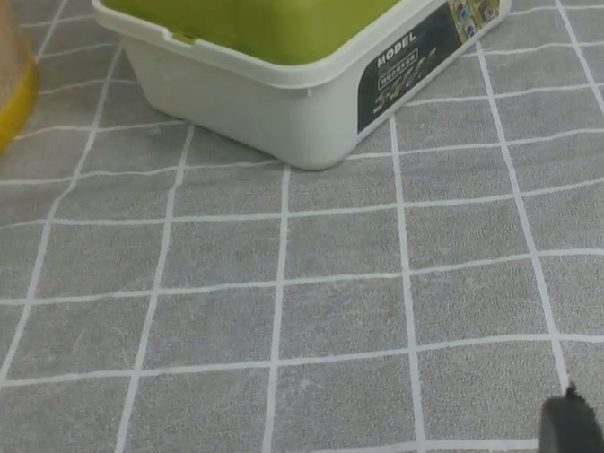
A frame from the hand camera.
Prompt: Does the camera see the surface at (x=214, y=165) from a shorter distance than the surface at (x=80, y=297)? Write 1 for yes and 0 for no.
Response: 0

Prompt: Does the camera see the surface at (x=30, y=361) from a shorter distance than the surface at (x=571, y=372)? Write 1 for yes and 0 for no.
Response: 0

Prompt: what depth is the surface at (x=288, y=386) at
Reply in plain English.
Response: 271 mm or so.

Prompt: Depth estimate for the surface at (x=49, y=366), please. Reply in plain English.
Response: I'd say 297 mm.

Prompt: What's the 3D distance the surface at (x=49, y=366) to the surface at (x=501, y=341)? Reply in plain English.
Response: approx 160 mm

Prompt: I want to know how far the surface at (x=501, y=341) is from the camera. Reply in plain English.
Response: Around 268 mm.

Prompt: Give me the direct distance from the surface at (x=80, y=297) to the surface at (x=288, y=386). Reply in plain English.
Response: ~98 mm

